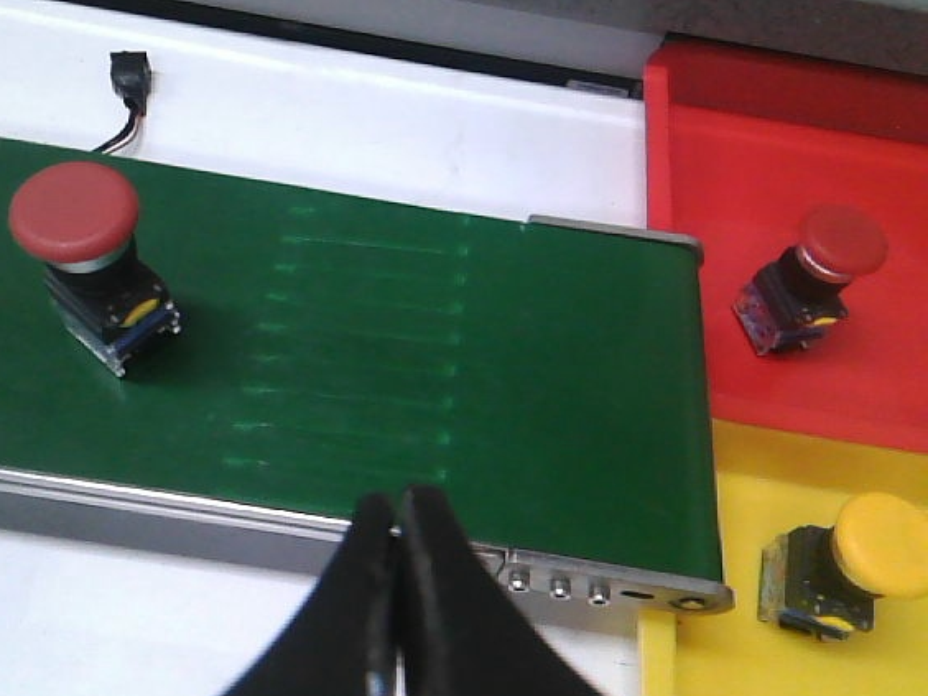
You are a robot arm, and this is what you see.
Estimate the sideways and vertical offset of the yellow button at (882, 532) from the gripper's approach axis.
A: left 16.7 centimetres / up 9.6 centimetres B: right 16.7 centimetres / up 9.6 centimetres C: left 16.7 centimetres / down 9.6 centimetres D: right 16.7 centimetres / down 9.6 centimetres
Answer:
D
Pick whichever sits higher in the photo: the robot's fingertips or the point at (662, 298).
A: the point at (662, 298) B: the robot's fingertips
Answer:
A
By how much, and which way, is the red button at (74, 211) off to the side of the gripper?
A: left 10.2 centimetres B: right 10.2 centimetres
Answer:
A
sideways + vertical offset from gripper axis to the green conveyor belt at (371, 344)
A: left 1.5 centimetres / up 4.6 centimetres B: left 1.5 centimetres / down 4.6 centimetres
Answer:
B
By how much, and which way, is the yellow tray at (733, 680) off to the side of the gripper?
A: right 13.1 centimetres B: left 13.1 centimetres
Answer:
A
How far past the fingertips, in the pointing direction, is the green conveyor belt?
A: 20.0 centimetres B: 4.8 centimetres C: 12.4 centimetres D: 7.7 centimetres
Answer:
A
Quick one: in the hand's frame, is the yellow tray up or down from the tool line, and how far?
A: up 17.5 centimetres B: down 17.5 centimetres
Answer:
B
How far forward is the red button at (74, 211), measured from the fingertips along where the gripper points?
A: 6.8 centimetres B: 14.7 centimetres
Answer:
B
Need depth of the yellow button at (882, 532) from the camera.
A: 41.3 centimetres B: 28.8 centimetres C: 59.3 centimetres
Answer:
B
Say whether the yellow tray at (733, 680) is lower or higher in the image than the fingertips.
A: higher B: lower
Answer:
B
